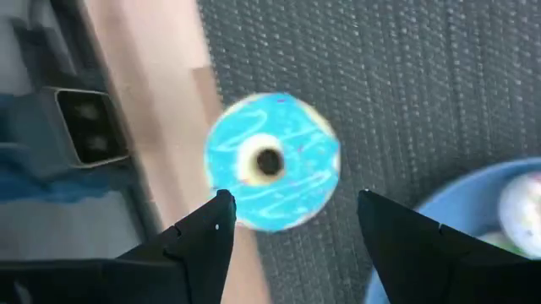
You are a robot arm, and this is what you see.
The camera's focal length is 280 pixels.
Getting the fingertips onto the big cyan-iced donut at <270, 160> requires moving 1.1 centimetres left, 0.1 centimetres up and 4.0 centimetres forward.
